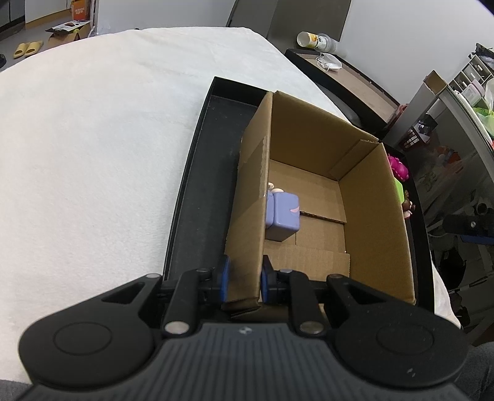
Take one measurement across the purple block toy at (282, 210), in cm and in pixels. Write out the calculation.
Real size: about 4.9 cm
Opposite edges: (282, 190), (282, 241)
Apparent size = 241 - 190 = 51 px
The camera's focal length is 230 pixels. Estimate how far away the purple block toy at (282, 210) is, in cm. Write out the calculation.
Depth = focal length * real size / apparent size = 230 * 4.9 / 51 = 22.1 cm
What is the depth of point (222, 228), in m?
0.23
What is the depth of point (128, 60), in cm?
31.9
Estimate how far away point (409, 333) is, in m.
0.04
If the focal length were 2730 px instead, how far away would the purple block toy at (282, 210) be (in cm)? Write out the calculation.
Depth = focal length * real size / apparent size = 2730 * 4.9 / 51 = 262.3 cm
